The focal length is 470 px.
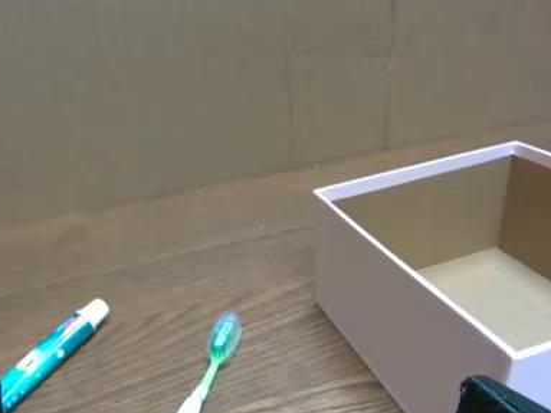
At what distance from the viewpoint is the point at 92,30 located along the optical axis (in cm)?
50.2

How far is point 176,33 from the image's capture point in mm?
532

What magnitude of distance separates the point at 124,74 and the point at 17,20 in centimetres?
12.0

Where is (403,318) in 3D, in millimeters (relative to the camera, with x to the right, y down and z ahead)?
(71, 63, 265)

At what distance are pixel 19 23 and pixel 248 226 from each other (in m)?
0.324

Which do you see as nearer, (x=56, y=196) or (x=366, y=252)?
(x=366, y=252)

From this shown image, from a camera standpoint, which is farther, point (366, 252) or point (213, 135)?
point (213, 135)

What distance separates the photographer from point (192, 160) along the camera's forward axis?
0.601 metres

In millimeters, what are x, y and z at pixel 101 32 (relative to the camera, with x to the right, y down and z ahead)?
(-192, -192, 505)

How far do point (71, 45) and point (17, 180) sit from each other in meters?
0.174

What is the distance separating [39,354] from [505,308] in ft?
1.161

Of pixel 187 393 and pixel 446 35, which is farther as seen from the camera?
pixel 446 35

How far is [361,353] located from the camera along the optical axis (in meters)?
0.331

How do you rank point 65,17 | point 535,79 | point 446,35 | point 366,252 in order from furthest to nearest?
point 535,79
point 446,35
point 65,17
point 366,252

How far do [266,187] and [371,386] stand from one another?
33.3 centimetres

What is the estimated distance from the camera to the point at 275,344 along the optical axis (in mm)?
348

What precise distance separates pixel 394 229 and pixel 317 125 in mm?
280

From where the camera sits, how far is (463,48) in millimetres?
659

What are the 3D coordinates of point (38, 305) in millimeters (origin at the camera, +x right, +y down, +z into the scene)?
(-219, 91, 408)

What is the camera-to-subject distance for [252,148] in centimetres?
62.1

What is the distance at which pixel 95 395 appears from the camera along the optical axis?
31.1 centimetres

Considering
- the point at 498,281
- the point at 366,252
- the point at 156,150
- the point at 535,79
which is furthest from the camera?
the point at 535,79

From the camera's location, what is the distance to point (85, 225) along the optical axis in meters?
0.545
